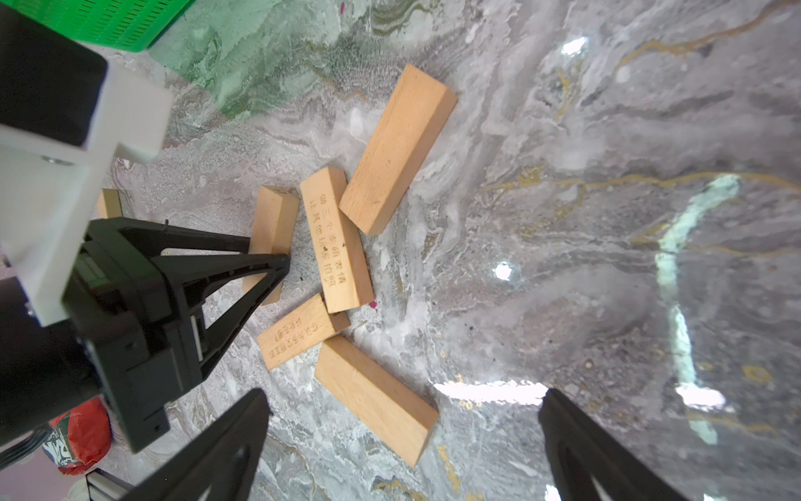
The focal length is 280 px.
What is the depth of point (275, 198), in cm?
18.0
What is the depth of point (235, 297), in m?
0.24
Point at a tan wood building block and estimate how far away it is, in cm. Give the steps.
Position in the image: (421, 103)
Edges: (370, 139), (420, 166)
Size in the image = sqrt((420 - 370)**2 + (166 - 139)**2) = 57 px
True size ~ 2.8 cm
Distance from the camera = focal length * true size / size in the image = 280 * 2.8 / 57 = 13.8 cm
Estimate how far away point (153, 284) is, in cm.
11.8
